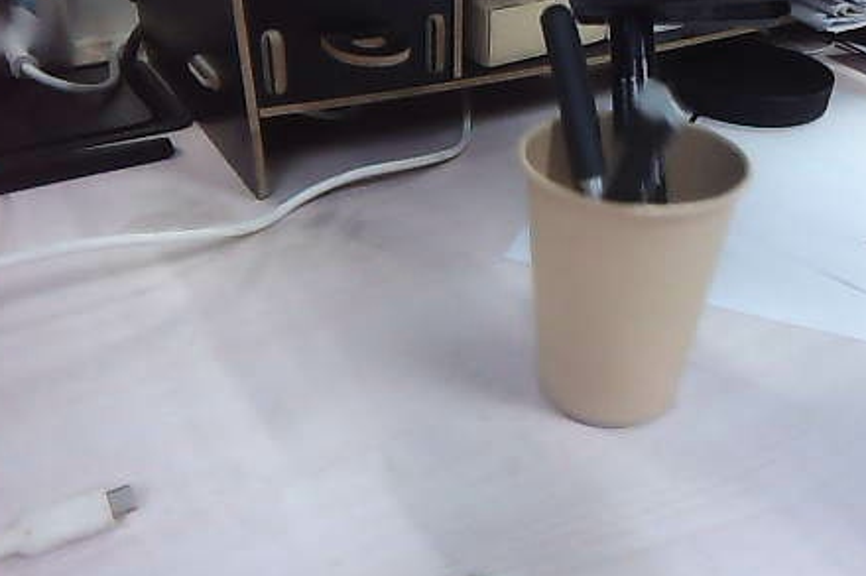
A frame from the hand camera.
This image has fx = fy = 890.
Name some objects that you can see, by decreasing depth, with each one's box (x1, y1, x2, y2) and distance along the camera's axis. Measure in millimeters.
1. black round object: [659, 37, 835, 128], 554 mm
2. black marker pen: [541, 6, 604, 199], 293 mm
3. beige paper cup: [520, 122, 750, 427], 280 mm

